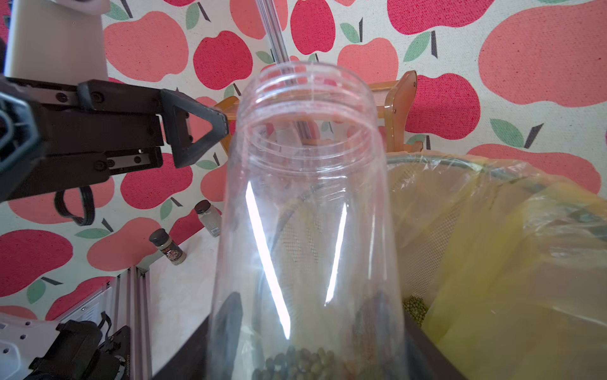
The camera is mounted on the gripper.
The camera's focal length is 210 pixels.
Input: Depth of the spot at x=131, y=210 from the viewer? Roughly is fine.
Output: 63 cm
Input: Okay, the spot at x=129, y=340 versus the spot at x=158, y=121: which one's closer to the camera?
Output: The spot at x=158, y=121
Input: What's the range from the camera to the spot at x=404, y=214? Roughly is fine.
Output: 24 cm
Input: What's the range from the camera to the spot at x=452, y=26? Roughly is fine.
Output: 38 cm
